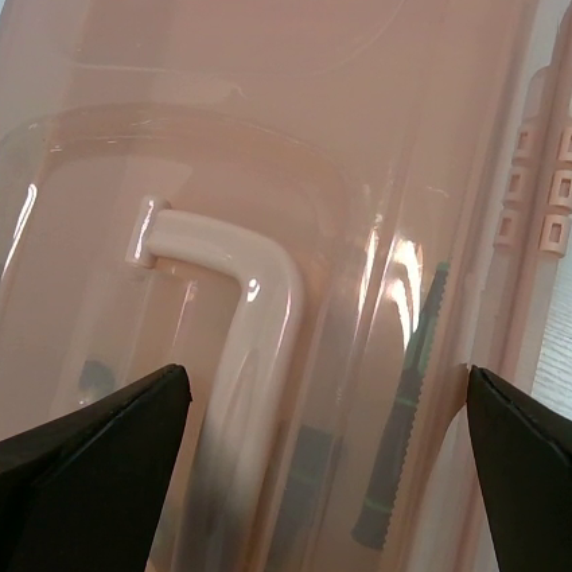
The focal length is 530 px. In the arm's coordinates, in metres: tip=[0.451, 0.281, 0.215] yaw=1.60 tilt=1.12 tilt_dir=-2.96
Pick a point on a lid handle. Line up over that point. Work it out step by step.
Lid handle: pixel (248, 326)
Spot straight below the gripper: (330, 381)
Error right in the image ≈ -0.016 m
Error up in the image ≈ 0.013 m
Image right, in the arm's axes = (cos(yaw), sin(yaw)) = (cos(1.60), sin(1.60)) = (-0.029, 1.000)
Image up, in the arm's axes = (-sin(yaw), cos(yaw)) = (-1.000, -0.029)
Move = error right × image right + error up × image up = -0.016 × (-0.029, 1.000) + 0.013 × (-1.000, -0.029) = (-0.013, -0.016) m
New position = tip + move = (0.451, 0.281) + (-0.013, -0.016) = (0.438, 0.265) m
Distance to move = √((-0.013)² + (-0.016)²) = 0.021 m
Lined up to begin with (within 0.02 m)? 0.021 ≥ 0.02, so no
